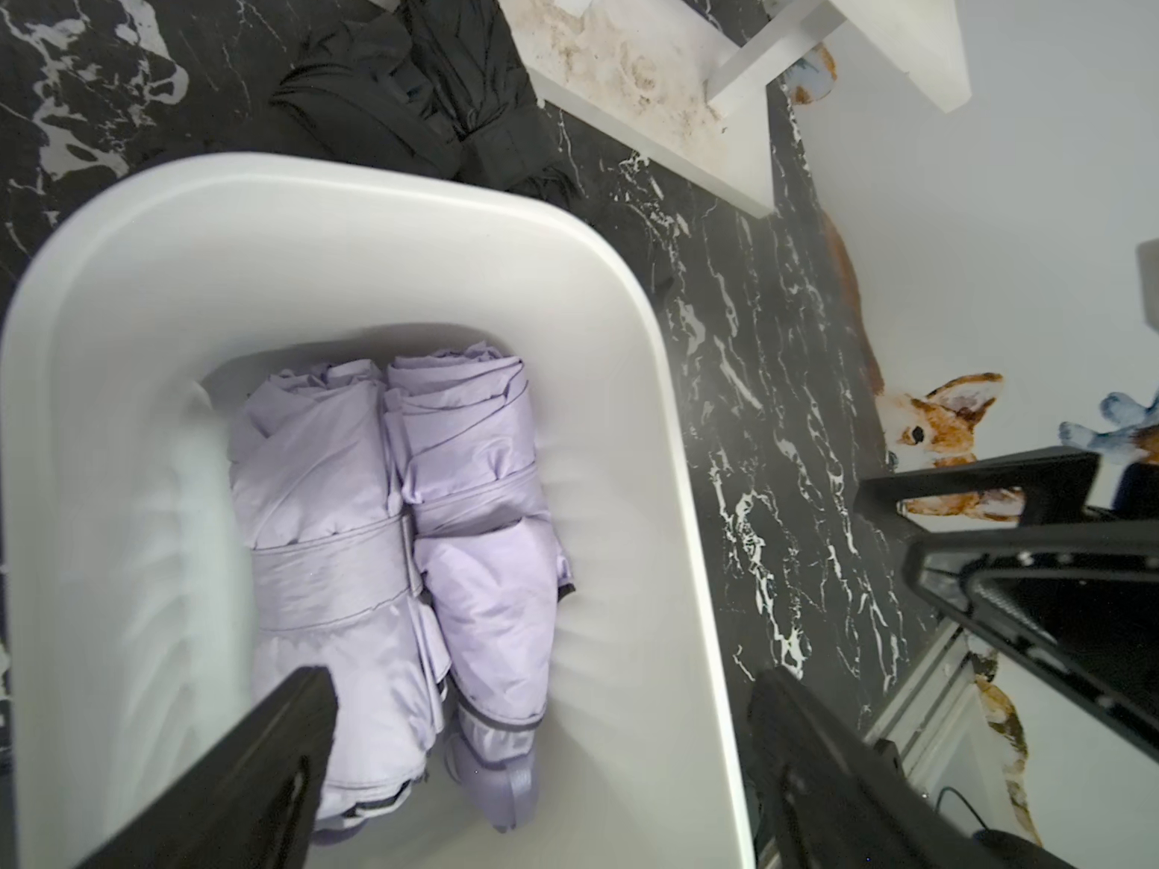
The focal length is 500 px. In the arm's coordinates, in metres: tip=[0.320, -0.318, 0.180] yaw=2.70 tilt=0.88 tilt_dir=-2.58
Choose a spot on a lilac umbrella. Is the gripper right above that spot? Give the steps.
Lilac umbrella: pixel (489, 553)
Where the gripper would land: (386, 620)
Error right in the picture ≈ 0.035 m
Error up in the picture ≈ 0.022 m
Picture right, in the arm's axes = (cos(yaw), sin(yaw)) = (cos(2.70), sin(2.70)) = (-0.904, 0.427)
Picture up, in the arm's axes = (-sin(yaw), cos(yaw)) = (-0.427, -0.904)
Move = error right × picture right + error up × picture up = 0.035 × (-0.904, 0.427) + 0.022 × (-0.427, -0.904) = (-0.041, -0.005) m
Goal = tip + move = (0.320, -0.318) + (-0.041, -0.005) = (0.279, -0.323) m
Distance to move = √((-0.041)² + (-0.005)²) = 0.041 m
Lined up (within 0.02 m)? 0.041 ≥ 0.02, so no
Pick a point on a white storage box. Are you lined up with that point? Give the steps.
White storage box: pixel (235, 267)
Where the gripper would land: (386, 620)
Error right in the picture ≈ -0.061 m
Error up in the picture ≈ 0.094 m
Picture right, in the arm's axes = (cos(yaw), sin(yaw)) = (cos(2.70), sin(2.70)) = (-0.904, 0.427)
Picture up, in the arm's axes = (-sin(yaw), cos(yaw)) = (-0.427, -0.904)
Move = error right × picture right + error up × picture up = -0.061 × (-0.904, 0.427) + 0.094 × (-0.427, -0.904) = (0.015, -0.111) m
Goal = tip + move = (0.320, -0.318) + (0.015, -0.111) = (0.335, -0.429) m
Distance to move = √(0.015² + (-0.111)²) = 0.112 m
Lined up (within 0.02 m)? 0.112 ≥ 0.02, so no
